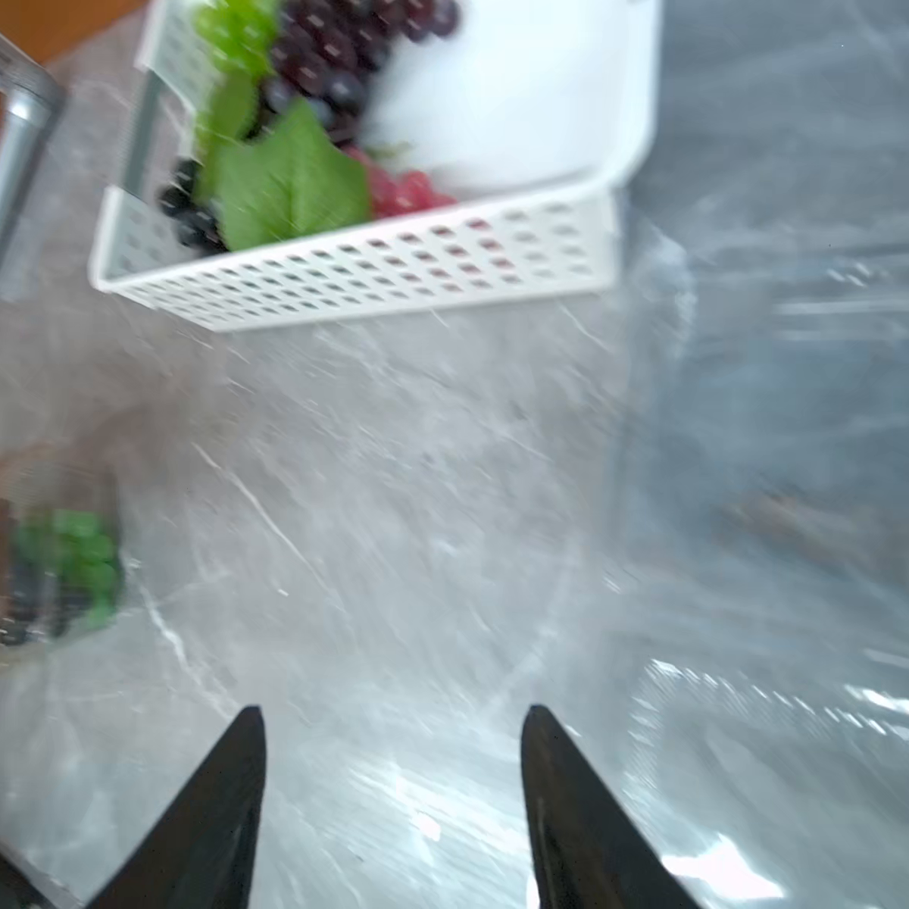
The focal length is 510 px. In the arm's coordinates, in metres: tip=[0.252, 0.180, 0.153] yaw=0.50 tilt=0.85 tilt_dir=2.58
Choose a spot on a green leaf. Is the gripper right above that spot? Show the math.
Green leaf: pixel (295, 187)
Going straight down, the gripper lands at: (561, 651)
Gap right in the picture ~ -0.098 m
Gap up in the picture ~ 0.202 m
Picture right, in the arm's axes = (cos(yaw), sin(yaw)) = (cos(0.50), sin(0.50)) = (0.878, 0.479)
Picture up, in the arm's axes = (-sin(yaw), cos(yaw)) = (-0.479, 0.878)
Move = gap right * picture right + gap up * picture up = -0.098 * (0.878, 0.479) + 0.202 * (-0.479, 0.878) = (-0.183, 0.130) m
Goal = tip + move = (0.252, 0.180) + (-0.183, 0.130) = (0.069, 0.310) m
Length of the move = sqrt((-0.183)**2 + 0.130**2) = 0.224 m
Lined up (within 0.02 m)? 0.224 >= 0.02, so no
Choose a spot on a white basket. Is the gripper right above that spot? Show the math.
White basket: pixel (516, 244)
Going straight down, the gripper lands at: (561, 651)
Gap right in the picture ~ 0.005 m (measured parallel to the ground, though from here the point appears left of the landing spot)
Gap up in the picture ~ 0.150 m
Picture right, in the arm's axes = (cos(yaw), sin(yaw)) = (cos(0.50), sin(0.50)) = (0.878, 0.479)
Picture up, in the arm's axes = (-sin(yaw), cos(yaw)) = (-0.479, 0.878)
Move = gap right * picture right + gap up * picture up = 0.005 * (0.878, 0.479) + 0.150 * (-0.479, 0.878) = (-0.067, 0.134) m
Goal = tip + move = (0.252, 0.180) + (-0.067, 0.134) = (0.185, 0.314) m
Length of the move = sqrt((-0.067)**2 + 0.134**2) = 0.150 m
Lined up (within 0.02 m)? 0.150 >= 0.02, so no
